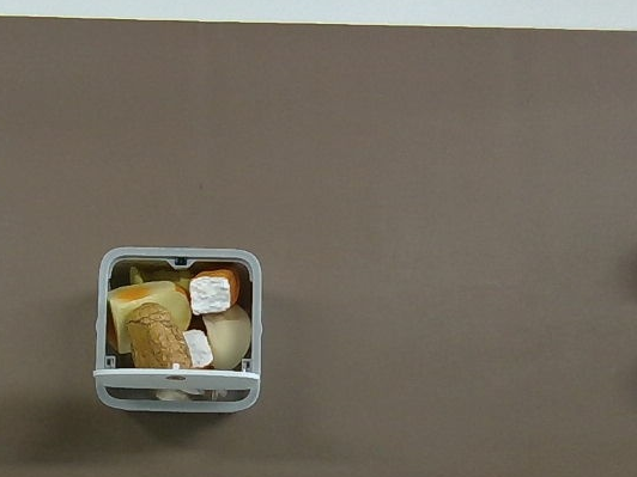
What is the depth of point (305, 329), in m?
0.884
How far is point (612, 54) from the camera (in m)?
0.930
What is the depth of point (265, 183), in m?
0.903
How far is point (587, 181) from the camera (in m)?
0.903
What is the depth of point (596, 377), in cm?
88.3
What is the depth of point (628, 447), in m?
0.864
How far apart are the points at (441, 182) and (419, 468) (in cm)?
31.4
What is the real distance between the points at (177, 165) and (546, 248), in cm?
41.3
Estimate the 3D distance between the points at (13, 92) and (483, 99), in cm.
52.8
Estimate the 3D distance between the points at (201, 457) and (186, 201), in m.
0.278
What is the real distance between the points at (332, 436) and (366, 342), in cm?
10.9
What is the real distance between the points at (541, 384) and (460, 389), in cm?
8.8
